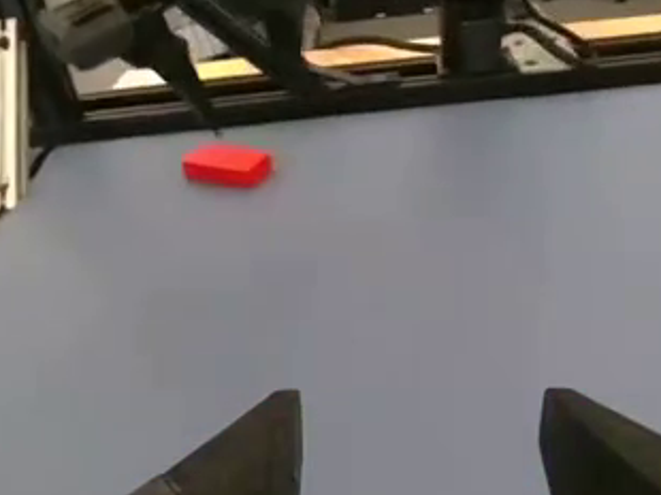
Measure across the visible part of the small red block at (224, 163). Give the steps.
Actual span ≈ 6.3 cm
Endpoints: (184, 158), (268, 170)
Span in pixels = √((268 − 184)² + (170 − 158)²) = 85 px
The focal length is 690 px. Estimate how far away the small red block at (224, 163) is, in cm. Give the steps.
Depth = focal length × actual span ÷ span in pixels = 690 × 6.3 ÷ 85 = 51.1 cm
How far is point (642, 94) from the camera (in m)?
0.526
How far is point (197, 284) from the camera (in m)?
0.392
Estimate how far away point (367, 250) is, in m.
0.401
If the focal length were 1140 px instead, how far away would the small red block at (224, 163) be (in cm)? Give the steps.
Depth = focal length × actual span ÷ span in pixels = 1140 × 6.3 ÷ 85 = 84.5 cm
